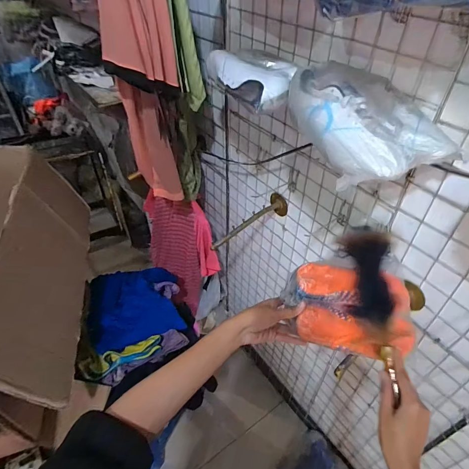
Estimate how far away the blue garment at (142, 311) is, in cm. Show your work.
Edges: (87, 333), (180, 315)
Physical size ≈ 29.8 cm
Size in pixels = √((180 − 87)² + (333 − 315)²) = 95 px
Focal length ≈ 310 px
Depth = focal length × physical size / size in pixels = 310 × 29.8 / 95 = 97.2 cm
